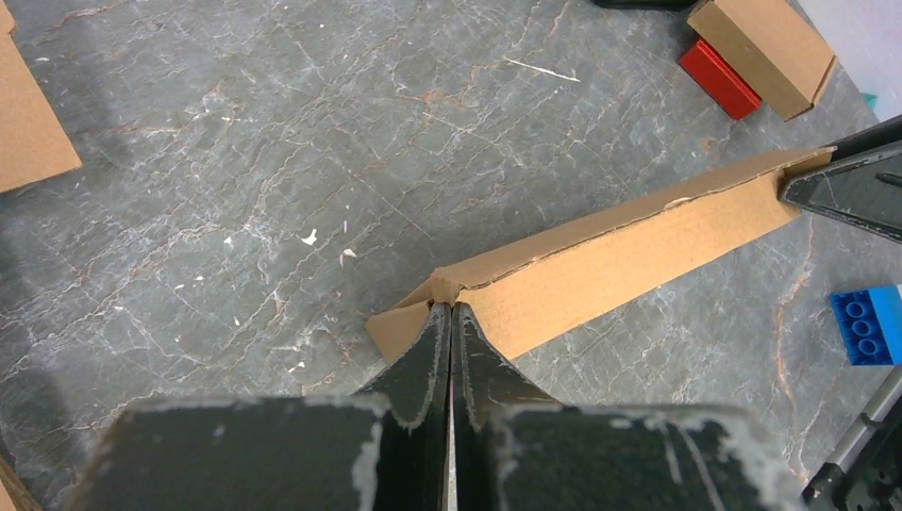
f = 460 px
Prompt: Scanning the photo from its left edge to its right, does the centre come before or after the red block @ (724,85)?
Response: before

Prompt: Cropping away the upper part of the picture bit by bit, which of the red block @ (724,85) or the blue block @ (869,308) is the last to remain?
Response: the blue block

Prompt: Going sideways from the left border of the picture to the blue block @ (869,308), would the path cross the red block @ (724,85)'s horizontal position?
Response: yes

Prompt: If the items were numbered upward starting from the bottom of the picture, which of the blue block @ (869,308) or the red block @ (724,85) gets the smaller number?
Response: the blue block

Prompt: Moving the small cardboard box @ (38,157) the least distance sideways to touch a side border, which border, right or left, would it touch?
Response: left

